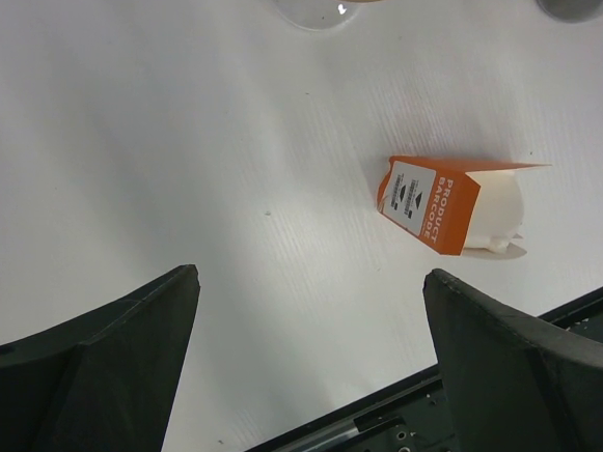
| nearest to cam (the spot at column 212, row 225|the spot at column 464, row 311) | the spot at column 464, row 311 |
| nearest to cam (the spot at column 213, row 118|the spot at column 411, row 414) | the spot at column 213, row 118 |
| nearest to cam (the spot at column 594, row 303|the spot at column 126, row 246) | the spot at column 126, row 246 |
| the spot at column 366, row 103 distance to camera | 34.9cm |
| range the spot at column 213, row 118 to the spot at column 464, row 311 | 27.7cm |
